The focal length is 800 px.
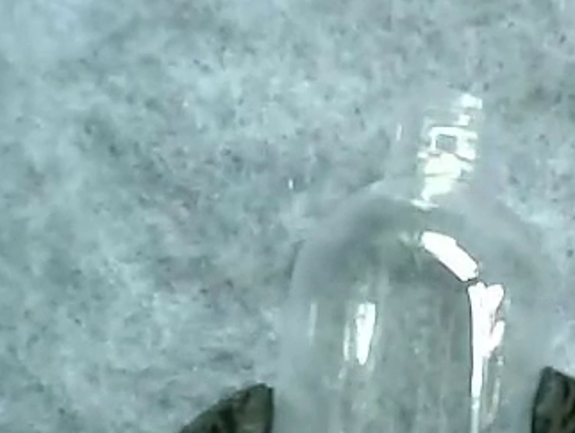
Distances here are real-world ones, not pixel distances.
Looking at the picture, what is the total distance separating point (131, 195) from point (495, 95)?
69 millimetres

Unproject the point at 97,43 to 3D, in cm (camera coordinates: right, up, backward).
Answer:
(-3.4, 3.1, -15.6)

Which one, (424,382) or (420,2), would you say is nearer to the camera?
(424,382)

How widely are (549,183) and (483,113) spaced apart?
1.8 centimetres

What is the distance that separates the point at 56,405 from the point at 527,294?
8.4 centimetres

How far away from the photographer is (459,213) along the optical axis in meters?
0.139

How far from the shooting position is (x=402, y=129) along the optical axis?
0.150 m

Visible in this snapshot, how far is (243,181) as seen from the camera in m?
0.150

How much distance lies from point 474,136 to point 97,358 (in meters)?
0.078

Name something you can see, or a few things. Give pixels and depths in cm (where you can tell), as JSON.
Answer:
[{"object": "grey felt counter", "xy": [40, 92], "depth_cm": 15.5}, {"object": "clear plastic bottle", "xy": [408, 299]}]

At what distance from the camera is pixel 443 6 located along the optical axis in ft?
0.501

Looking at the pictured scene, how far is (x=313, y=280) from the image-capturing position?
0.141m

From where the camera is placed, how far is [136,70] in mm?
154

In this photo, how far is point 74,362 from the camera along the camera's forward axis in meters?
0.147

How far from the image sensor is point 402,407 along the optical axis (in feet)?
0.435

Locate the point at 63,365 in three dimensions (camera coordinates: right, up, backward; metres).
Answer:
(-0.038, -0.026, -0.147)
